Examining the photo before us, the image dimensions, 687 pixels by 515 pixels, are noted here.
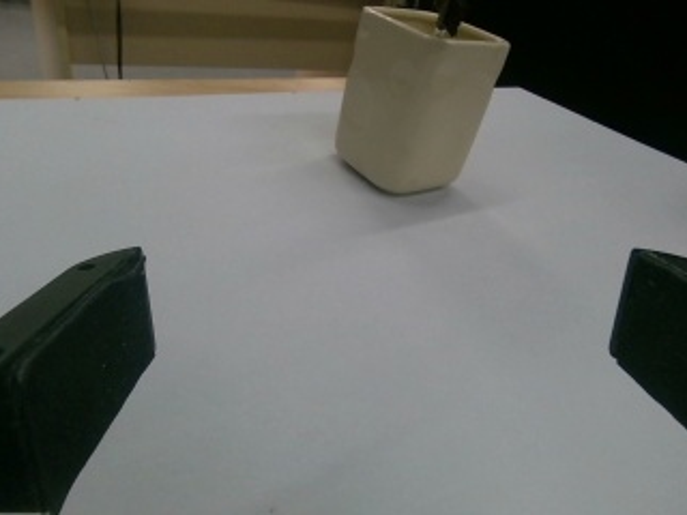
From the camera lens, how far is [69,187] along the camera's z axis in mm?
263

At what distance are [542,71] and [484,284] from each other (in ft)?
3.53

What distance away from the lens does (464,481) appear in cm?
17.1

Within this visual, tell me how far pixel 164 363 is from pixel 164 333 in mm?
16

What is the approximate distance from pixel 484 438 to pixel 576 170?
359 millimetres

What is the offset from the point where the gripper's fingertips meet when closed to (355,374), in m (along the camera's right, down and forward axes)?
(-0.002, 0.048, 0.088)

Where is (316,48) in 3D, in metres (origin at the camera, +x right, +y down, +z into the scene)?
(-0.104, -0.807, 1.790)

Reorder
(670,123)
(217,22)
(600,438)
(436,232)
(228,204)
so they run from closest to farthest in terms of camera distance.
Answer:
(600,438)
(228,204)
(436,232)
(670,123)
(217,22)

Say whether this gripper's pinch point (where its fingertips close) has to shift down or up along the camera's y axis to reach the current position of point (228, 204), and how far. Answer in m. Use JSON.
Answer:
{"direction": "up", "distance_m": 0.034}

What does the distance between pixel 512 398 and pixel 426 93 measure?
18.0cm

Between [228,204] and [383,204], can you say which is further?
[383,204]

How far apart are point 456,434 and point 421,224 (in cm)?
15.7

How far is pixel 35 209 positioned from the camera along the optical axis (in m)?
0.24

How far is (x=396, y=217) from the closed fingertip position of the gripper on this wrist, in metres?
0.20

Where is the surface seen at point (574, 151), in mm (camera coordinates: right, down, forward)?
(249, -115, 506)

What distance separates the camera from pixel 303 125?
40.8 centimetres

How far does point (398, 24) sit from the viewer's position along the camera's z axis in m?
0.28

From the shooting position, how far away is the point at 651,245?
362mm

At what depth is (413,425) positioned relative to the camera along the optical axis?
0.18 metres

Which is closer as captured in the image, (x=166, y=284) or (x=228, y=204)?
(x=166, y=284)

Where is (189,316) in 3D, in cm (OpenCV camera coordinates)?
(-6.8, 2.6, 20.6)

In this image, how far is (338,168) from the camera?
0.35 meters

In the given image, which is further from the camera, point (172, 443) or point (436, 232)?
point (436, 232)

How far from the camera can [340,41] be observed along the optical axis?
1828 mm

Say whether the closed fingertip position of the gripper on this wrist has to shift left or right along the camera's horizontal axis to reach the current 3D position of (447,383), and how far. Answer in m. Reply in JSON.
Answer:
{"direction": "right", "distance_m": 0.039}

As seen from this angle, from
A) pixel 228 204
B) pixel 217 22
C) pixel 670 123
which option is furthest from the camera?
pixel 217 22

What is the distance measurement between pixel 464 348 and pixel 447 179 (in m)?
0.16
